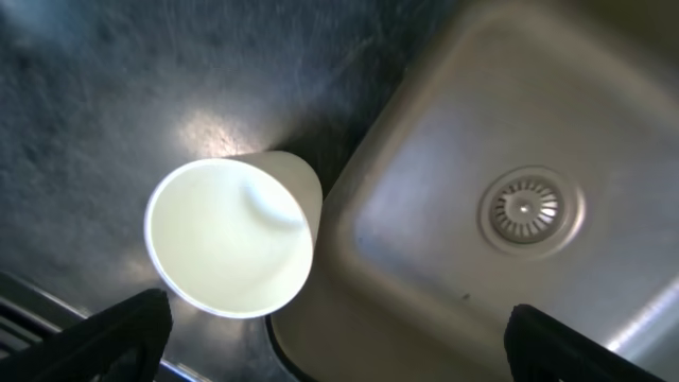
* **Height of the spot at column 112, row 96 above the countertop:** 0.0 cm
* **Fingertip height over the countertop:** 13.5 cm
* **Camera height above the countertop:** 21.9 cm
